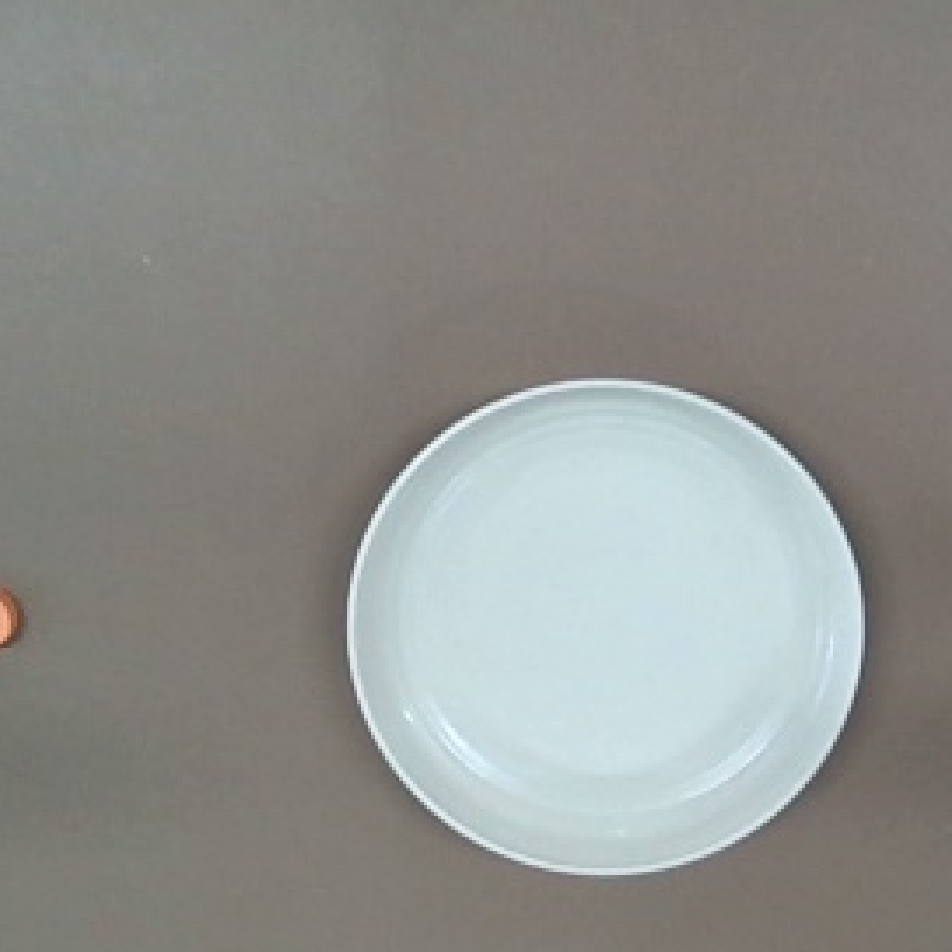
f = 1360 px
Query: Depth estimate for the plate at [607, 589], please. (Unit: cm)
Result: It's about 53.8 cm away.
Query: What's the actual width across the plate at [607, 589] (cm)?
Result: 19.8 cm, roughly.
